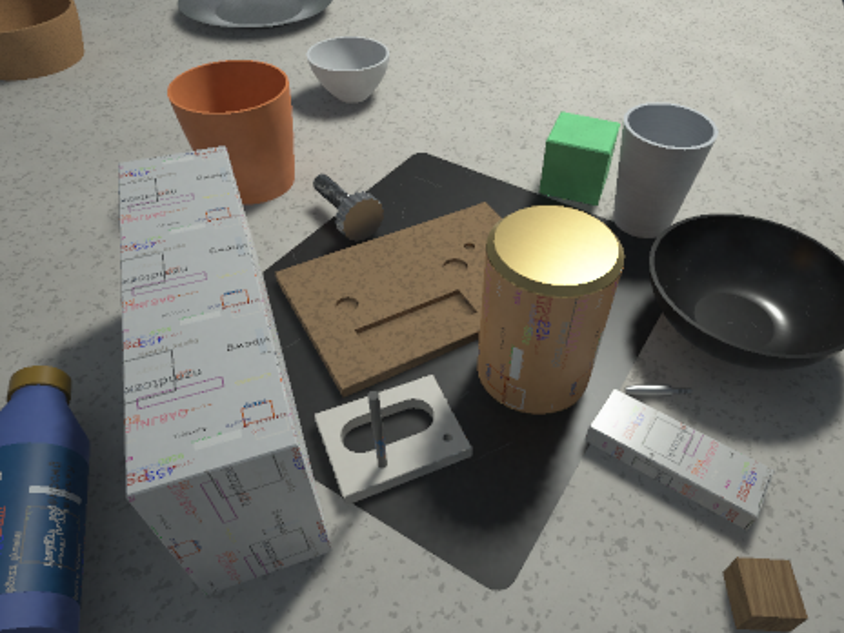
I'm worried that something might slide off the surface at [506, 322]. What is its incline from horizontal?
90 degrees

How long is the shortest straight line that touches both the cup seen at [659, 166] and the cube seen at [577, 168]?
9 mm

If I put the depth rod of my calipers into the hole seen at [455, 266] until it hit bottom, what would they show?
4 mm

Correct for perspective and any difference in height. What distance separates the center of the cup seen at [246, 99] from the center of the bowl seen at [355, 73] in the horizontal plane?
178 mm

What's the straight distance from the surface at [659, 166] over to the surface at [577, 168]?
83 mm

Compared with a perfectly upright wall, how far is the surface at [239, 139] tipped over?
6 degrees

